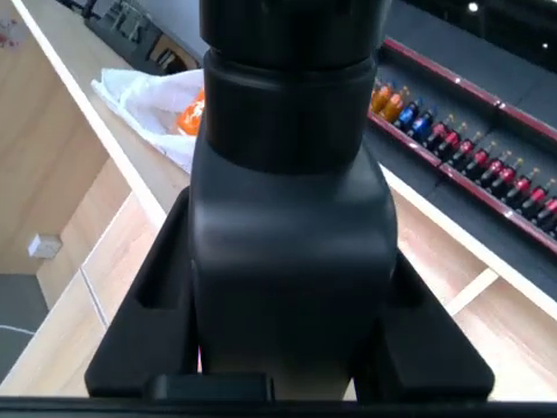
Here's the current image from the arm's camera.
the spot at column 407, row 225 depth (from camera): 0.731 m
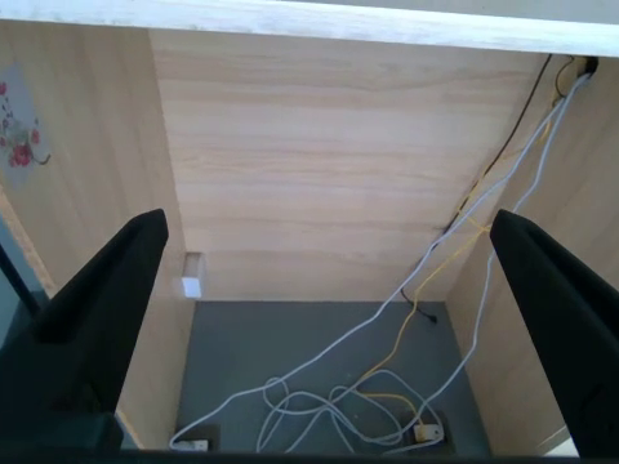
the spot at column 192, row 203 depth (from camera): 0.935 m
